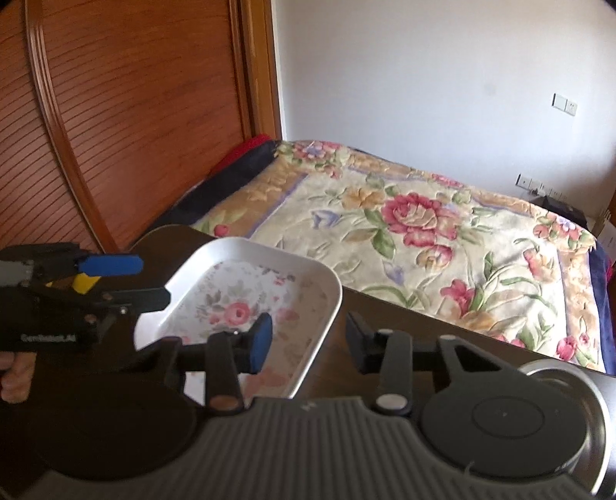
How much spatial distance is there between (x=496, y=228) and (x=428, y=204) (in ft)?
0.848

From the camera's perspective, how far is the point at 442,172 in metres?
1.704

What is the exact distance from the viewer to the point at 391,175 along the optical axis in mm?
1056

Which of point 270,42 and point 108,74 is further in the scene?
point 270,42

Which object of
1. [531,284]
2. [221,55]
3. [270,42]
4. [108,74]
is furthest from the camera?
[270,42]

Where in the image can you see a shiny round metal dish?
(593,404)

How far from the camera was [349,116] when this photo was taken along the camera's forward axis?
5.892 feet

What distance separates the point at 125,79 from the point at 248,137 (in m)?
0.585

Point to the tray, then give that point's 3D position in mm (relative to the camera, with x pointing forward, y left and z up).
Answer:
[250,246], at (265, 56, 5)

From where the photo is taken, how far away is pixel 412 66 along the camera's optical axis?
53.21 inches

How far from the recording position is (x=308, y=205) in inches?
35.64

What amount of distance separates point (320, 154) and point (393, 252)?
57.6cm

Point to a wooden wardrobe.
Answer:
(116, 135)

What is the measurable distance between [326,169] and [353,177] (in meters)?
0.110

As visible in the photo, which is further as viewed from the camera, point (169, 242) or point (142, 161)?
point (142, 161)

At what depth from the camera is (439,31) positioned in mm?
1114

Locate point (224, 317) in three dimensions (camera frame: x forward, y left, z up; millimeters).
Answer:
(227, 71, -55)

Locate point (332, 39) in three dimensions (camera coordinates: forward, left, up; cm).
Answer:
(145.3, -14.0, 137.5)

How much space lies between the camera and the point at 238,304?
0.237 meters

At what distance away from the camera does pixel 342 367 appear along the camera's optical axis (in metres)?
0.193
